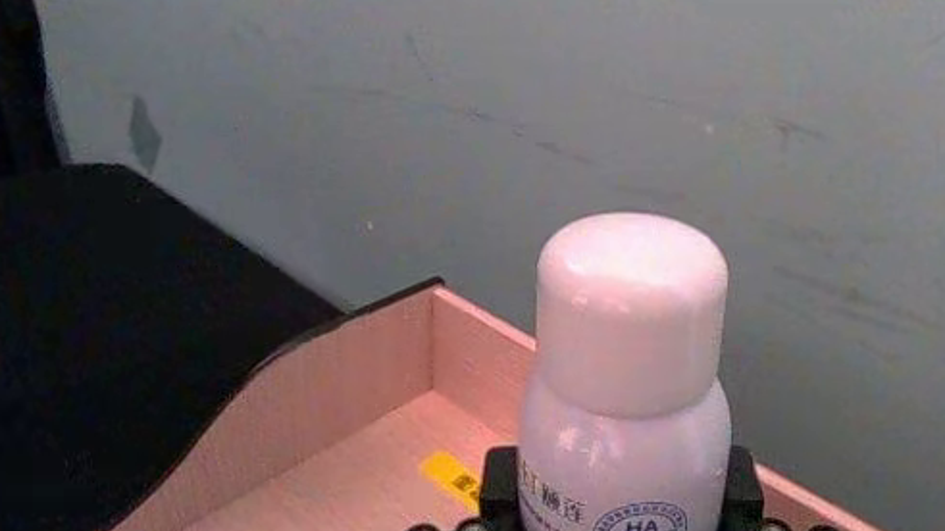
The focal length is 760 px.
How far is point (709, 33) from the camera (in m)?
0.303
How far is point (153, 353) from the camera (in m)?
0.492
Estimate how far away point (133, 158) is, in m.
0.744
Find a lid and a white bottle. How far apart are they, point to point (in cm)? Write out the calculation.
Lid: at (632, 285), depth ≈ 12.0 cm
White bottle: at (628, 424), depth ≈ 12.8 cm
Gap in the image plane ≈ 2.4 cm
Depth gap = 12.8 - 12.0 = 0.8 cm
Total distance = √(gap in the image plane² + depth gap²) = √(2.4² + 0.8²) = 2.5 cm
